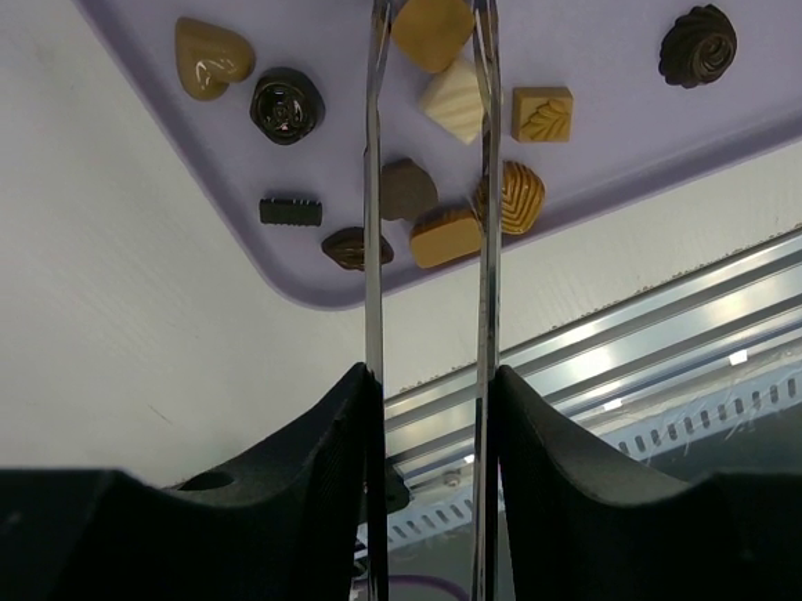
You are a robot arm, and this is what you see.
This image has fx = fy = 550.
Q: How far are the tips of the gripper jaws from the dark brown chocolate at x=698, y=47, in inches? No need to be exact. Answer in a sentence.
A: Measured from the fingertips, the dark brown chocolate at x=698, y=47 is 7 inches away.
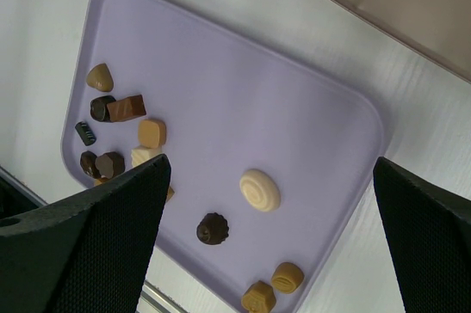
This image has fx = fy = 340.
Q: How far are the tips of the gripper jaws from the lilac tray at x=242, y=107, in inches? No need to be exact. Answer in a sentence.
A: Measured from the fingertips, the lilac tray is 5 inches away.
